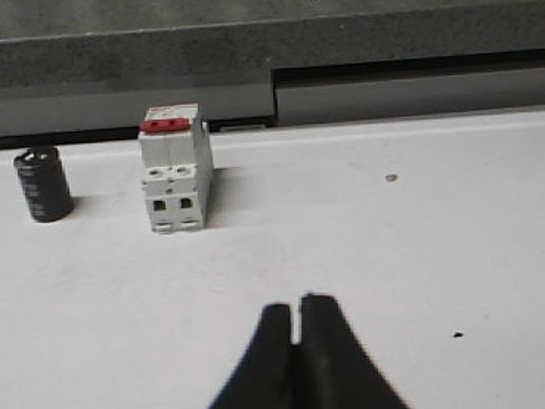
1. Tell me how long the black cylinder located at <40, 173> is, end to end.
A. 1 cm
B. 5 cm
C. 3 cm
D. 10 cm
B
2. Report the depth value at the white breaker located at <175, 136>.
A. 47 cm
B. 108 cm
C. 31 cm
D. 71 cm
A
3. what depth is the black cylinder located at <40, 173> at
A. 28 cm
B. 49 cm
B
